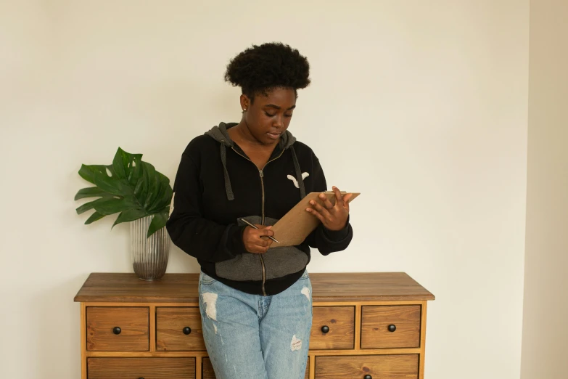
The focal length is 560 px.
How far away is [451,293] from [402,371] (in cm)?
62

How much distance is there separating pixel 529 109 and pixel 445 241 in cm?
78

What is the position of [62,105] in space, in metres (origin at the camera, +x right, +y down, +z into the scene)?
(-1.02, -0.39, 2.56)

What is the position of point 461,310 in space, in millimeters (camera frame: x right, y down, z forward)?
(903, 614, 2822)

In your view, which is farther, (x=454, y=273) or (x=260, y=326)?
(x=454, y=273)

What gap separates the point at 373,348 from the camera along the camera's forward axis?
2.35 m

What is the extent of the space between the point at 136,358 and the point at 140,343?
7 cm

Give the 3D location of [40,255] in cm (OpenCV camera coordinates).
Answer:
(-114, 31, 260)

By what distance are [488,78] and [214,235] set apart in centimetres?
171

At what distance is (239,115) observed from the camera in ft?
8.69

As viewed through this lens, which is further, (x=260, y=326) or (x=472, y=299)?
(x=472, y=299)

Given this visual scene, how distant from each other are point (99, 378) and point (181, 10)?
166 cm

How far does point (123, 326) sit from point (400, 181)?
1456 mm

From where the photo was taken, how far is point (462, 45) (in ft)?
8.98

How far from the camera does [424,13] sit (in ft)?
8.89

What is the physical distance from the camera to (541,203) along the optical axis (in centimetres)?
270

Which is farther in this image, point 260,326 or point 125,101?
point 125,101

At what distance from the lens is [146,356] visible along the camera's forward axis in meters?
2.25

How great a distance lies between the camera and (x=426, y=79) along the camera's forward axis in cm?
272

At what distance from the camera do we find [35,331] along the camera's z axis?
263 centimetres

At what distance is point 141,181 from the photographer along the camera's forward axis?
2379 millimetres
